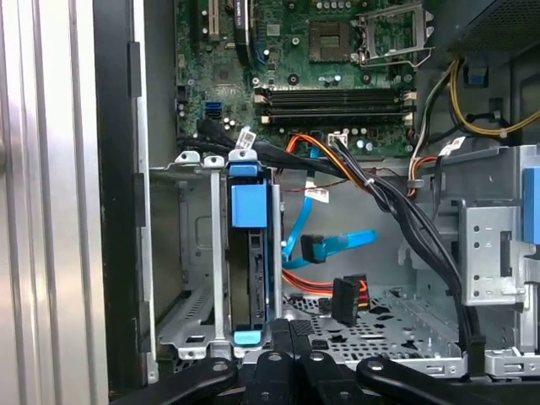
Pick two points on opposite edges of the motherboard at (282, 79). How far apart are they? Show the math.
Actual size ≈ 24.3 cm
Edges: (177, 79), (414, 79)
Size in the image = 414 − 177 = 237 px
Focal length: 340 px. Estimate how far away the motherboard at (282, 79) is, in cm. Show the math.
Distance from the camera = focal length × actual size ÷ size in the image = 340 × 24.3 ÷ 237 = 34.9 cm
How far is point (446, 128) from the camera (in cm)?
35.3
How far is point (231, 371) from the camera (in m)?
0.103
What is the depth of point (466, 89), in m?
0.353
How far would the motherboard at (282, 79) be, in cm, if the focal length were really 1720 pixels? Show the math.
Distance from the camera = focal length × actual size ÷ size in the image = 1720 × 24.3 ÷ 237 = 176.4 cm
